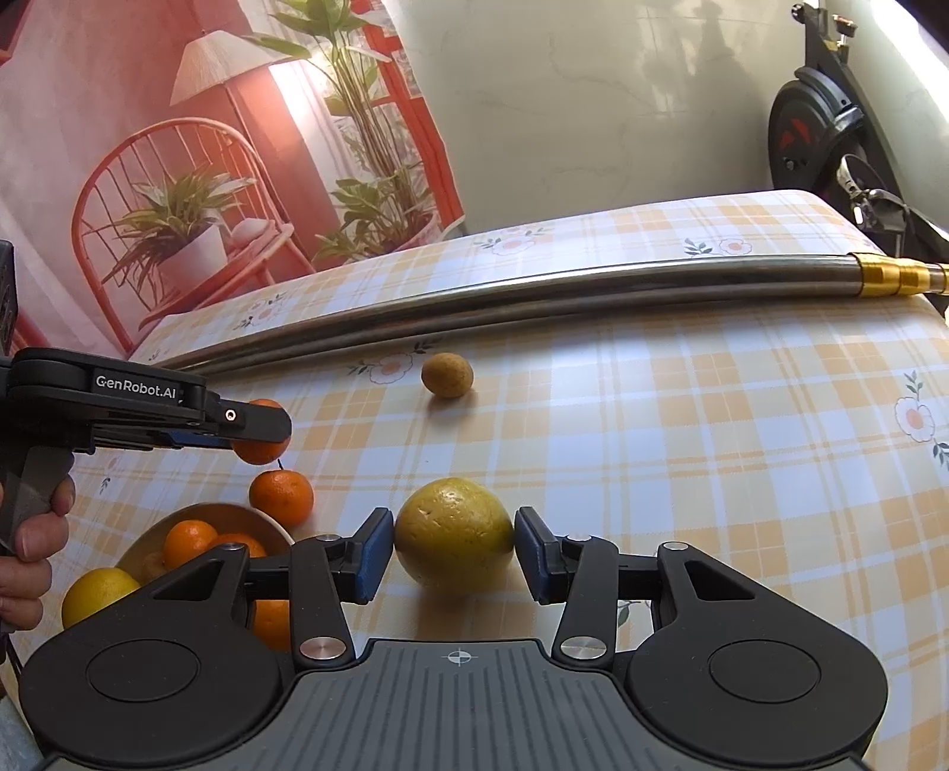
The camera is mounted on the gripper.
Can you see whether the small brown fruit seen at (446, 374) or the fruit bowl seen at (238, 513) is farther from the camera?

the small brown fruit

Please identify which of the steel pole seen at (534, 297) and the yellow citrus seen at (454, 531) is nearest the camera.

the yellow citrus

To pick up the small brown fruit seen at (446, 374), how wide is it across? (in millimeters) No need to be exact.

~31 millimeters

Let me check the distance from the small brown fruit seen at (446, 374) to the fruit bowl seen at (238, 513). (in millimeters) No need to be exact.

~138 millimeters

